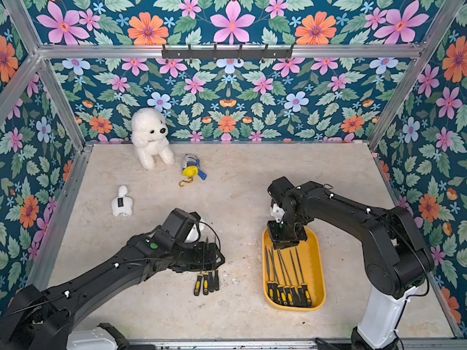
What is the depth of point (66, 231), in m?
0.992
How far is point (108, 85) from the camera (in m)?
1.066
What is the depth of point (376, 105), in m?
1.137
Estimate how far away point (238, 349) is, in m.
0.779
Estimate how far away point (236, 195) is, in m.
1.075
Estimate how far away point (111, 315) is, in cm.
83.2
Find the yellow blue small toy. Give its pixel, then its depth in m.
(190, 166), 1.096 m
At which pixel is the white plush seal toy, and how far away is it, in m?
(149, 130), 1.028 m
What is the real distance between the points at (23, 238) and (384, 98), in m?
1.296
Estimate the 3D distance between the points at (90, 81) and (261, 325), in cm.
93.6
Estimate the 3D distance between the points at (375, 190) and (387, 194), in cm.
3.8
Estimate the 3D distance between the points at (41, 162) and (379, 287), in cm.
102.0
